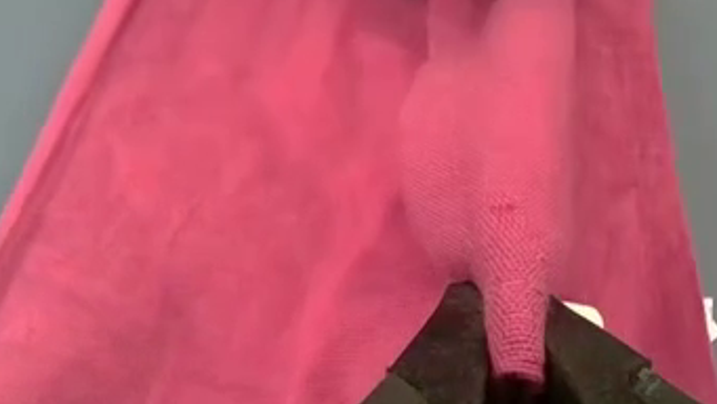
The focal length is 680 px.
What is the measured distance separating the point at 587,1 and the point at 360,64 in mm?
99

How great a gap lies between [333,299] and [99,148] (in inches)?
3.78

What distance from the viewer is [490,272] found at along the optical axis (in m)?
0.096

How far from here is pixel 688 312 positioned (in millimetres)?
202

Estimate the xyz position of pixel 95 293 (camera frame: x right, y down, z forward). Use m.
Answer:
(-0.077, 0.027, 0.209)

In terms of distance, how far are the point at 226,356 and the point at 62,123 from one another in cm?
10.1

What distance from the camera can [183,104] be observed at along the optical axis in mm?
246

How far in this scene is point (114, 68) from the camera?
0.254 meters

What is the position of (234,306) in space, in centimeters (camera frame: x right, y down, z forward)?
(-3.6, 3.1, 20.9)

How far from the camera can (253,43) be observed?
26.1 cm

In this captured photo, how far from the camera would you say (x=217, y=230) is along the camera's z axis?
22.1cm

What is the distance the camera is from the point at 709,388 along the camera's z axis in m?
0.189

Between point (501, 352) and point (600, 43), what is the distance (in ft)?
0.689

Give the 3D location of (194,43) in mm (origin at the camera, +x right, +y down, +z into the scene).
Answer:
(-60, -59, 261)

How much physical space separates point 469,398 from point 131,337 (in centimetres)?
15.7

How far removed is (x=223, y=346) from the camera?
0.203m

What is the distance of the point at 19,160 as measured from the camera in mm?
241
